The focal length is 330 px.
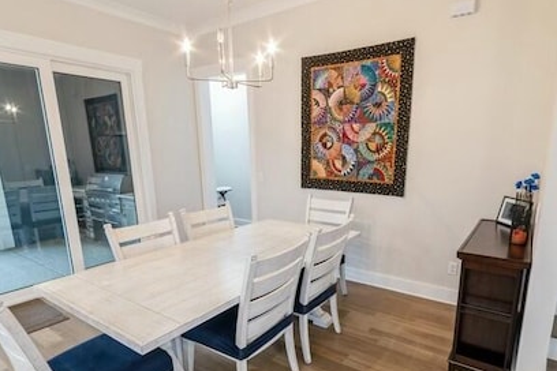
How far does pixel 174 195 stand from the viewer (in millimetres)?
4390

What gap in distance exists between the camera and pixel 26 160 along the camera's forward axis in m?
3.30

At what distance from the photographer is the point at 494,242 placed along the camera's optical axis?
1917 millimetres

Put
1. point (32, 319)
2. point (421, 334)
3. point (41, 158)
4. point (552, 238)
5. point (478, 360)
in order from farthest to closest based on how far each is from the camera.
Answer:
point (41, 158) > point (32, 319) > point (421, 334) > point (478, 360) > point (552, 238)

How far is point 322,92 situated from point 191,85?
2.01 m

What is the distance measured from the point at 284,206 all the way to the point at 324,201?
85 cm

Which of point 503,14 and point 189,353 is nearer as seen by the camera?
point 189,353

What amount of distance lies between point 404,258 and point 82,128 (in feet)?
11.9

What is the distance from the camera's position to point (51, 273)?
3.43 metres

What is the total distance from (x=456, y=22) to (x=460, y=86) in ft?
1.58

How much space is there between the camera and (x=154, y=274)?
70.6 inches

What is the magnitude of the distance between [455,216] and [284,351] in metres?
1.81

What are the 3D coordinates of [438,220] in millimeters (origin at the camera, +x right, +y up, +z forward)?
(1425, -323, 2813)

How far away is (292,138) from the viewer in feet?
12.1

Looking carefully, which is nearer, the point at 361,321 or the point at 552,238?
the point at 552,238

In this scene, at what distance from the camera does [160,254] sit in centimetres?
213

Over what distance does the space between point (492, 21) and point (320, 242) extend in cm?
211

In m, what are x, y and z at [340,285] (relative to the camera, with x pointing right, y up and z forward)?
(0.61, -0.99, 3.06)

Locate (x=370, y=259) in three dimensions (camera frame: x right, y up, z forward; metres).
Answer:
(0.96, -0.78, 3.26)

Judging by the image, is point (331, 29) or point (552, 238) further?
point (331, 29)

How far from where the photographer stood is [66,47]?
346cm

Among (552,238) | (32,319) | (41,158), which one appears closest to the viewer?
(552,238)

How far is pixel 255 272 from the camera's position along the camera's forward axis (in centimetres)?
145
